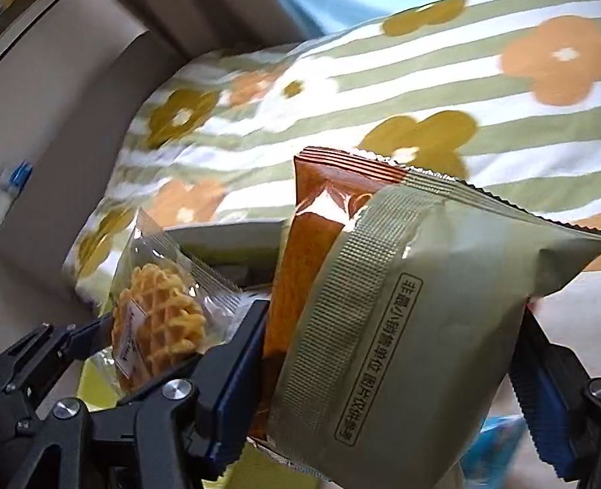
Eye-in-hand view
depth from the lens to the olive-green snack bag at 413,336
3.2 inches
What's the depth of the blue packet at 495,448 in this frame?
8.9 inches
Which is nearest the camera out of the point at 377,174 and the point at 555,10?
the point at 377,174
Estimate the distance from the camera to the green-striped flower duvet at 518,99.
24.9 inches
